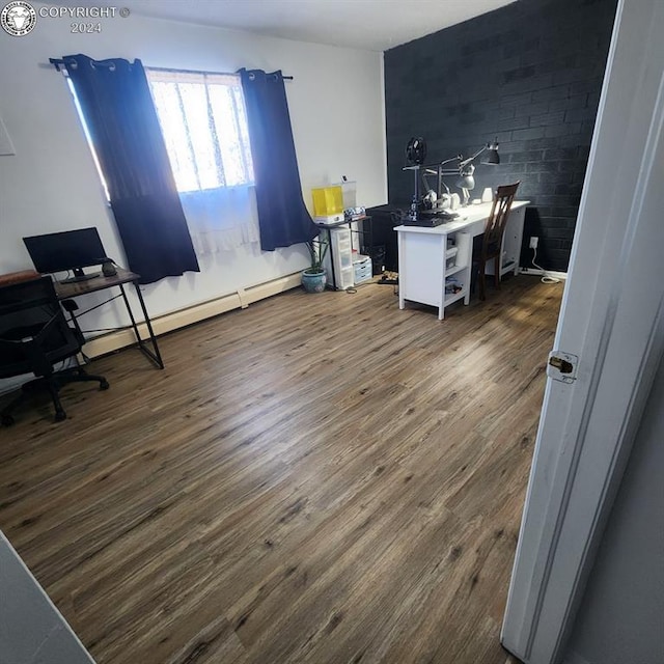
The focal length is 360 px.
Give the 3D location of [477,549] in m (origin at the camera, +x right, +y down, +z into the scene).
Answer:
(0.56, 0.83, 1.38)

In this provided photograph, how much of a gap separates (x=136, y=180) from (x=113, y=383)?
1.68 metres

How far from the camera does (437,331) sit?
3025mm

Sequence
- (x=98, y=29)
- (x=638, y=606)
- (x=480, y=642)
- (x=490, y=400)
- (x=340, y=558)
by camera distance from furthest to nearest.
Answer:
(x=98, y=29), (x=490, y=400), (x=340, y=558), (x=480, y=642), (x=638, y=606)

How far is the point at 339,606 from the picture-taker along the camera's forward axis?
125 centimetres

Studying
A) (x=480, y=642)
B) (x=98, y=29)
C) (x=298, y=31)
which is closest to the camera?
(x=480, y=642)

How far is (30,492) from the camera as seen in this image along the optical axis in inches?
72.8

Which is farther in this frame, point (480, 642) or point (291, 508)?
point (291, 508)

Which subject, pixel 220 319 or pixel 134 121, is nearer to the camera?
pixel 134 121

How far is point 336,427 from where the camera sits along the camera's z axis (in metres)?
2.08

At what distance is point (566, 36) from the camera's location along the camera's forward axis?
10.5 feet

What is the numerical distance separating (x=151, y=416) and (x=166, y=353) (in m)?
0.96

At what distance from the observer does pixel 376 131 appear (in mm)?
4801

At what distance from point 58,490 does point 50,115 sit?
103 inches

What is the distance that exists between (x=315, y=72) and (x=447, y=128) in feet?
5.30

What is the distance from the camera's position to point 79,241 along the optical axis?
8.98 ft

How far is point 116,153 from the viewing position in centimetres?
288

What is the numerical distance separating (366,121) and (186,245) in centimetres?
291

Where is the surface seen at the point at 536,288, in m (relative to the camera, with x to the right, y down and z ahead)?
(2.06, -0.43, 3.64)

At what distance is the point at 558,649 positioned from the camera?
95 cm

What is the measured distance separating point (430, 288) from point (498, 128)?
81.1 inches

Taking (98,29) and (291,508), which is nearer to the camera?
(291,508)

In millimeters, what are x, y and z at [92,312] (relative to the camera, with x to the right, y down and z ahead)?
(-2052, -165, 3100)
